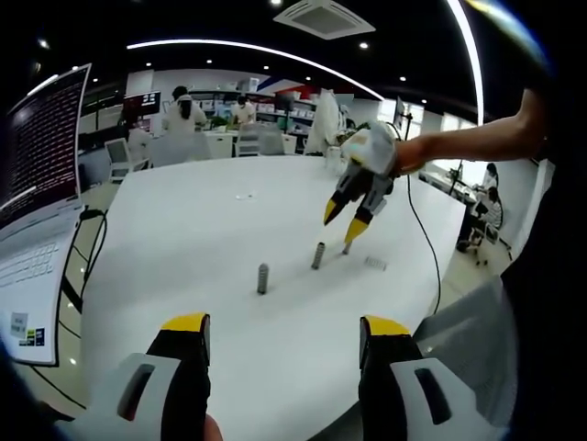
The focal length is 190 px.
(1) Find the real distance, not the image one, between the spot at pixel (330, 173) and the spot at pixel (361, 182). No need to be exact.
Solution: 801mm.
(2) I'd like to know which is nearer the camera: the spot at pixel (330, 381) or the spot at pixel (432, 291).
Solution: The spot at pixel (330, 381).
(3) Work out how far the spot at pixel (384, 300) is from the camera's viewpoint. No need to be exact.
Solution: 312mm.
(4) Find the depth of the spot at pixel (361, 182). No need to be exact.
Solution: 316mm.
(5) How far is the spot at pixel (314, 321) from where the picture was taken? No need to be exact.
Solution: 269mm.
